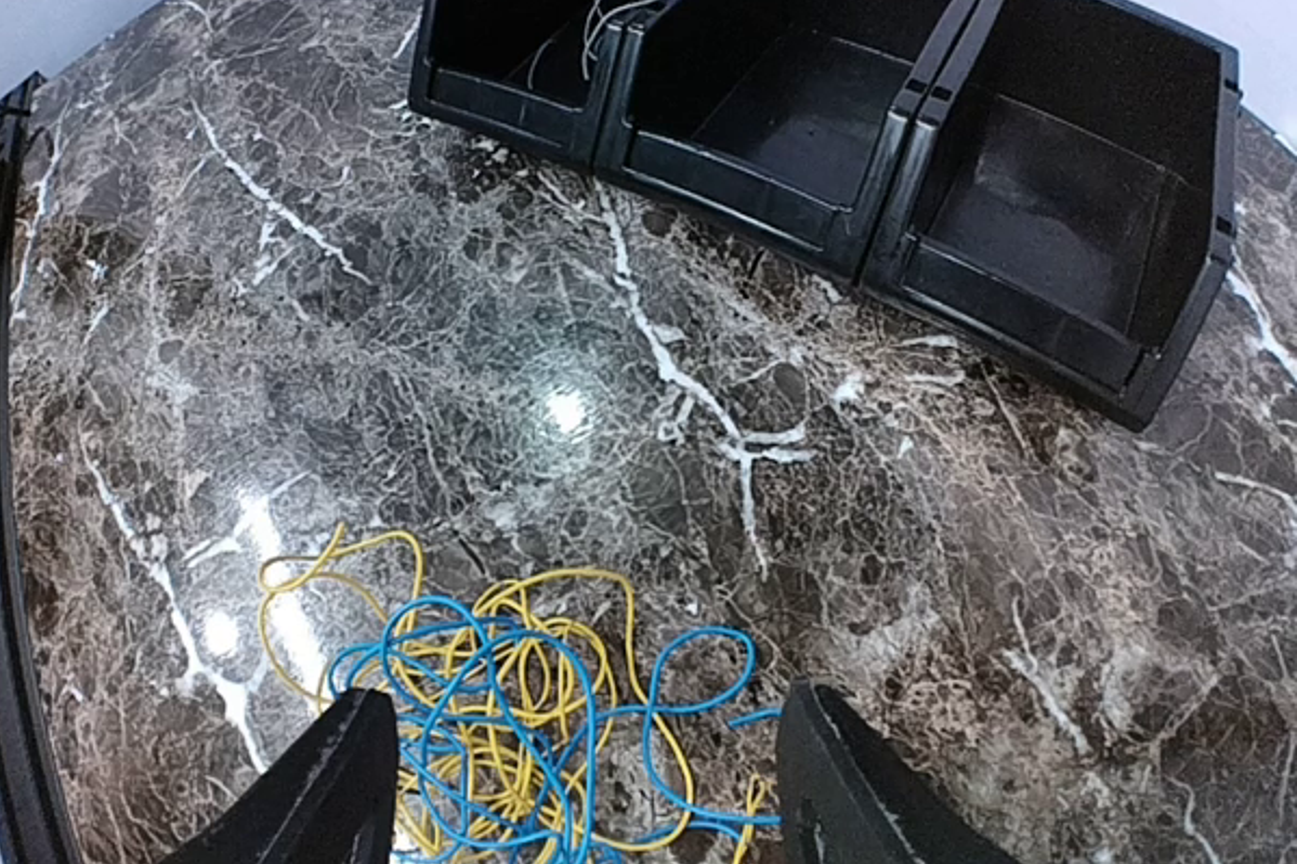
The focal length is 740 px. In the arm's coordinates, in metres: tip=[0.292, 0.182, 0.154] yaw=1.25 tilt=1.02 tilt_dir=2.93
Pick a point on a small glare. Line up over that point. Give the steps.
Small glare: pixel (564, 403)
Going straight down, the gripper lands at: (661, 749)
Offset right in the image ≈ -0.034 m
Offset up in the image ≈ 0.130 m
Image right, in the arm's axes = (cos(yaw), sin(yaw)) = (cos(1.25), sin(1.25)) = (0.315, 0.949)
Image up, in the arm's axes = (-sin(yaw), cos(yaw)) = (-0.949, 0.315)
Move = offset right · image right + offset up · image up = -0.034 · (0.315, 0.949) + 0.130 · (-0.949, 0.315) = (-0.134, 0.009) m
Target = tip + move = (0.292, 0.182) + (-0.134, 0.009) = (0.158, 0.191) m
Distance to move = √((-0.134)² + 0.009²) = 0.134 m
Already lined up (within 0.02 m)? 0.134 ≥ 0.02, so no
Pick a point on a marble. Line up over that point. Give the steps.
Marble: pixel (308, 306)
Going straight down, the gripper lands at: (661, 749)
Offset right in the image ≈ -0.161 m
Offset up in the image ≈ 0.194 m
Image right, in the arm's axes = (cos(yaw), sin(yaw)) = (cos(1.25), sin(1.25)) = (0.315, 0.949)
Image up, in the arm's axes = (-sin(yaw), cos(yaw)) = (-0.949, 0.315)
Move = offset right · image right + offset up · image up = -0.161 · (0.315, 0.949) + 0.194 · (-0.949, 0.315) = (-0.235, -0.092) m
Target = tip + move = (0.292, 0.182) + (-0.235, -0.092) = (0.057, 0.090) m
Distance to move = √((-0.235)² + (-0.092)²) = 0.252 m
Already lined up (within 0.02 m)? 0.252 ≥ 0.02, so no
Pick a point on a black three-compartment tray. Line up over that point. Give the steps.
Black three-compartment tray: pixel (990, 144)
Going straight down, the gripper lands at: (661, 749)
Offset right in the image ≈ 0.173 m
Offset up in the image ≈ 0.244 m
Image right, in the arm's axes = (cos(yaw), sin(yaw)) = (cos(1.25), sin(1.25)) = (0.315, 0.949)
Image up, in the arm's axes = (-sin(yaw), cos(yaw)) = (-0.949, 0.315)
Move = offset right · image right + offset up · image up = 0.173 · (0.315, 0.949) + 0.244 · (-0.949, 0.315) = (-0.177, 0.241) m
Target = tip + move = (0.292, 0.182) + (-0.177, 0.241) = (0.115, 0.423) m
Distance to move = √((-0.177)² + 0.241²) = 0.299 m
Already lined up (within 0.02 m)? 0.299 ≥ 0.02, so no
